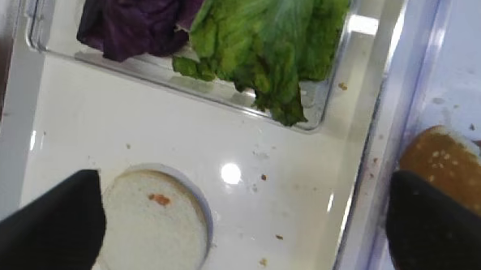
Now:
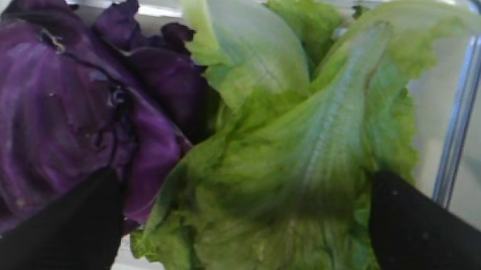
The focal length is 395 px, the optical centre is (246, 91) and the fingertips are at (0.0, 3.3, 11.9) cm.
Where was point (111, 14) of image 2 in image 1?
out of view
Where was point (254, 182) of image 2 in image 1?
out of view
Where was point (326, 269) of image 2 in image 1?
[291, 54]
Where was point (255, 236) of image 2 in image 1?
[254, 19]
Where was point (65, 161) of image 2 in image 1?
out of view
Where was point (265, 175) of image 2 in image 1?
out of view
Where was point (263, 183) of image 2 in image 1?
out of view
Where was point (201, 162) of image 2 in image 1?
out of view
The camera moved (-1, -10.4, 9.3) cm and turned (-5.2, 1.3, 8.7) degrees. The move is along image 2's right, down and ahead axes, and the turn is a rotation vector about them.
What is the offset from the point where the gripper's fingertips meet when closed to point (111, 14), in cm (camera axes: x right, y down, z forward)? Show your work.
Same point in image 1: out of view, so can't triangulate
Depth by eye: about 14.1 cm
Right of the camera = (x - centre x) * depth / focal length = (111 - 246) * 14.1 / 395 = -4.8 cm
Down from the camera = (y - centre y) * depth / focal length = (14 - 91) * 14.1 / 395 = -2.7 cm
Offset = (right, down, depth) - fingertips = (-4.8, -2.7, 14.1) - (0.0, 3.3, 11.9) = (-4.8, -6.0, 2.2) cm
Would closing now pinch that exact spot? no
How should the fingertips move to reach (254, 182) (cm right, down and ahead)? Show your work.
Same point in image 1: out of view, so can't triangulate
Depth by eye: about 11.9 cm
Right of the camera = (x - centre x) * depth / focal length = (254 - 246) * 11.9 / 395 = 0.2 cm
Down from the camera = (y - centre y) * depth / focal length = (182 - 91) * 11.9 / 395 = 2.7 cm
Offset = (right, down, depth) - fingertips = (0.2, 2.7, 11.9) - (0.0, 3.3, 11.9) = (0.2, -0.6, 0.0) cm
Would closing now pinch that exact spot? yes
